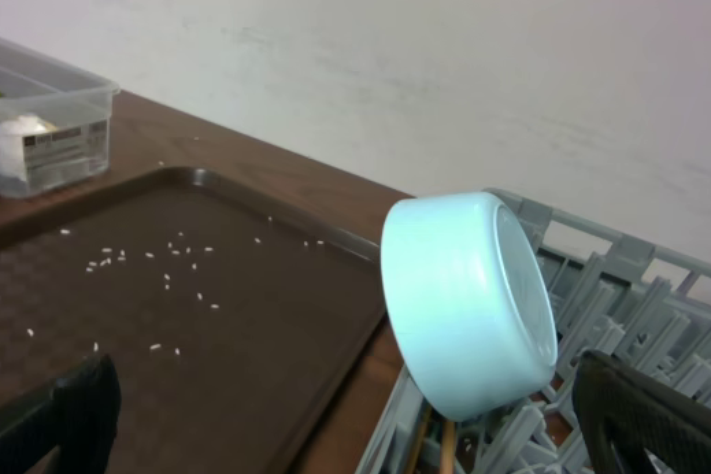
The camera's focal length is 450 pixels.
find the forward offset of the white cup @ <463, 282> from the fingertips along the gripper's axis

8.8 centimeters more.

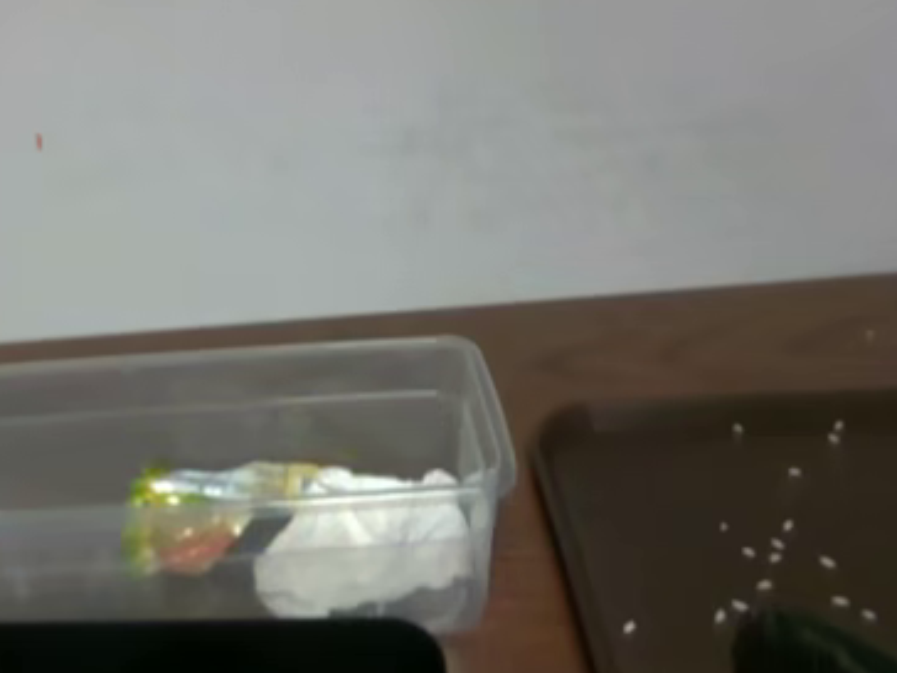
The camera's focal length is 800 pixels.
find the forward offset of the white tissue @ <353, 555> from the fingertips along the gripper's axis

21.1 centimeters more.

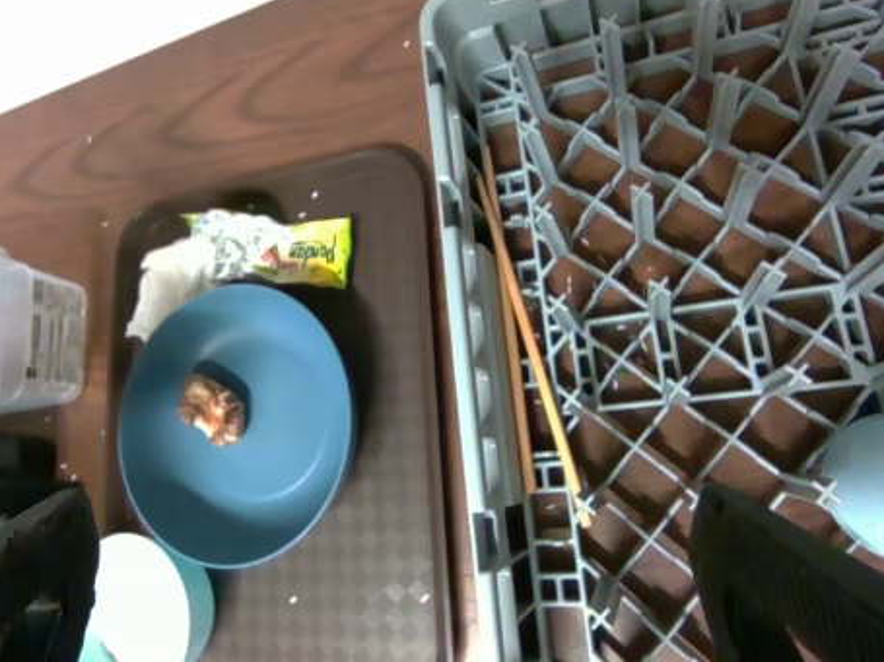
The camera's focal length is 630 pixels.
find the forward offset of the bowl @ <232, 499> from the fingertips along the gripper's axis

31.3 centimeters more.

